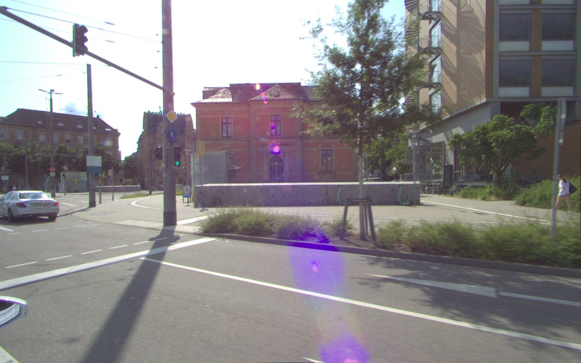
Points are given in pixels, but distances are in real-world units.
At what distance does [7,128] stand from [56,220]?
78343 mm

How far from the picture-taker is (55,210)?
1443 cm

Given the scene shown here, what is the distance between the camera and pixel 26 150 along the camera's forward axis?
6225 centimetres

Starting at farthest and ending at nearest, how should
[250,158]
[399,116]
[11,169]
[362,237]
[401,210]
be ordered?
[11,169] → [250,158] → [401,210] → [362,237] → [399,116]

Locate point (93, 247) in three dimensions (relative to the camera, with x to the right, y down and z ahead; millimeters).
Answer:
(-5197, 1523, 7821)

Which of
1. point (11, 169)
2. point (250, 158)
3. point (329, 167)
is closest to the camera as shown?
point (250, 158)

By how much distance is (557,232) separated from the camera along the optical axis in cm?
585

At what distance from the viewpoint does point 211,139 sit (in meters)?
36.6

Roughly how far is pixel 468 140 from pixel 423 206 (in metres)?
10.7

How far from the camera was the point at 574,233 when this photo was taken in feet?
18.5

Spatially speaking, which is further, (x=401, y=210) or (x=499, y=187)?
(x=499, y=187)

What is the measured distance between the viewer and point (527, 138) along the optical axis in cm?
2012

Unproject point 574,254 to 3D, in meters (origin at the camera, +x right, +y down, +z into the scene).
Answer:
(5.15, 1.18, 5.40)

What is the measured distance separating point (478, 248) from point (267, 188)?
14.0m

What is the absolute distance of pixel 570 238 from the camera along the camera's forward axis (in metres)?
5.60

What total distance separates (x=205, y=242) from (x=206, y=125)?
30663 millimetres

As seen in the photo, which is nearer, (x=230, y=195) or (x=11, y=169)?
(x=230, y=195)

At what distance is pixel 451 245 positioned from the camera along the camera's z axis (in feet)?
20.8

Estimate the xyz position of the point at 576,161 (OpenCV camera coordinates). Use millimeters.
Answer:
(20054, -1755, 20838)

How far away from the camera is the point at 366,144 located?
8509 millimetres

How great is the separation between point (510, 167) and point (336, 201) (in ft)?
62.3

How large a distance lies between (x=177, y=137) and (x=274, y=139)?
23.9m

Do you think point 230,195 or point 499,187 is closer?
point 230,195
